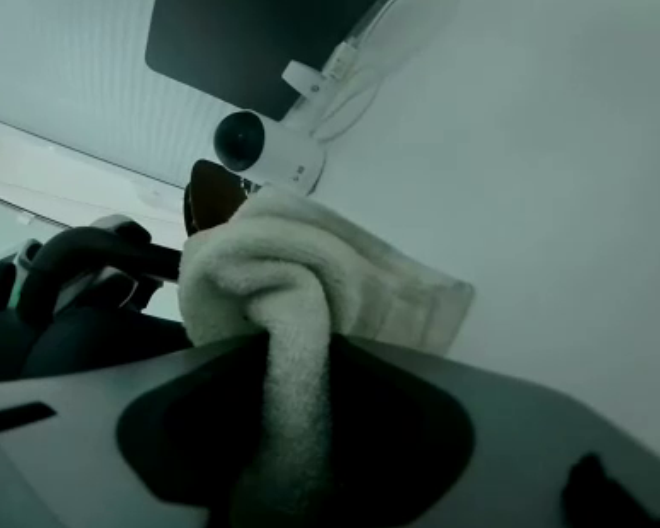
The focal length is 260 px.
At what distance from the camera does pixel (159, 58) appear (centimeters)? ~24.0 centimetres
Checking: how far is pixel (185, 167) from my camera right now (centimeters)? ~54.8 centimetres
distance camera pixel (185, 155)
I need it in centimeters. ~50.7 centimetres
